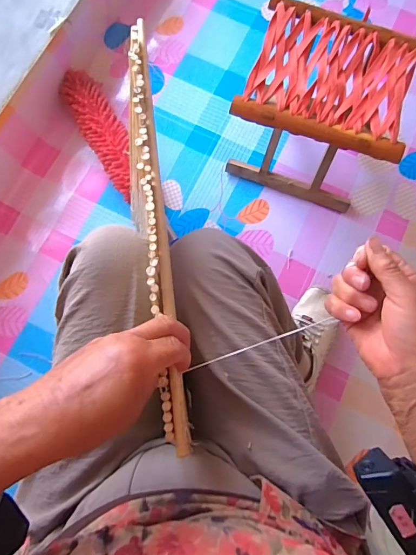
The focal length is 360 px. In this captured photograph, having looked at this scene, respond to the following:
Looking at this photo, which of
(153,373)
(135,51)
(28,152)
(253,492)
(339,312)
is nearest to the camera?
(153,373)

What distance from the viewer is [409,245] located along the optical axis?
2.520 ft

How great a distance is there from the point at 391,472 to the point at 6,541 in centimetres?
27.4

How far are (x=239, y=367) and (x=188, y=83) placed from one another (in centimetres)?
71.7

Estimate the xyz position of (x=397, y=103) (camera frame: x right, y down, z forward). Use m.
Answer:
(0.305, -0.279, 0.546)

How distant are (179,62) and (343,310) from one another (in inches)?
30.31

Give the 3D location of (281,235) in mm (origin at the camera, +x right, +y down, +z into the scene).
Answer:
(162, -95, 780)

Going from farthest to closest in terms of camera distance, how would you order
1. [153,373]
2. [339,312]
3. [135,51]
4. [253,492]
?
1. [135,51]
2. [253,492]
3. [339,312]
4. [153,373]

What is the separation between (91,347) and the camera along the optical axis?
10.54 inches

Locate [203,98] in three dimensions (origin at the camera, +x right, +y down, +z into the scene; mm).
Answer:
(-11, -426, 818)

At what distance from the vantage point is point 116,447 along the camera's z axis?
0.370 metres

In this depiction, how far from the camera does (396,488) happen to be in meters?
0.279

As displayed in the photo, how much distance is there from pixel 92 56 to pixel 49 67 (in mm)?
140

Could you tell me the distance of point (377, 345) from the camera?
0.292 m

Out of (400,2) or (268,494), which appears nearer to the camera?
(268,494)

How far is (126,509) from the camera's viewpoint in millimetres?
324

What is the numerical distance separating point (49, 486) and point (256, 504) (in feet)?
0.641

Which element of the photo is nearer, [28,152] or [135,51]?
[135,51]

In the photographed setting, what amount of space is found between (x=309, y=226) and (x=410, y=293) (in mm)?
525

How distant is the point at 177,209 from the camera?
0.793 m

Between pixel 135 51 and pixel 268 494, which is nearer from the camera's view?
pixel 268 494

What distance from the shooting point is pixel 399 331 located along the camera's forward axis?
0.274m

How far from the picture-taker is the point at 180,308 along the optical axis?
382 mm
